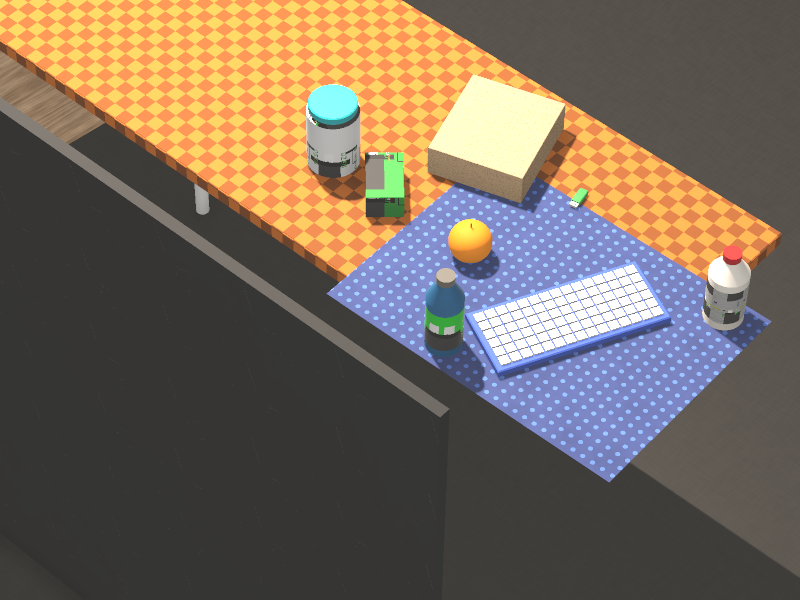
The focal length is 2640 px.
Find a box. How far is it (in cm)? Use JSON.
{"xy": [384, 184], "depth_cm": 432.8}
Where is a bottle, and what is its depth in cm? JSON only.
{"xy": [726, 290], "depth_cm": 412.2}
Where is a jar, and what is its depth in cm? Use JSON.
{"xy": [333, 131], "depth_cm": 431.0}
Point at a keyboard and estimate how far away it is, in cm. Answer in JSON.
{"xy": [567, 318], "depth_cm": 418.5}
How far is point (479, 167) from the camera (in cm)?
434.8
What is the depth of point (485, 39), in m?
5.954
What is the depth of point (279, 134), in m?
4.466
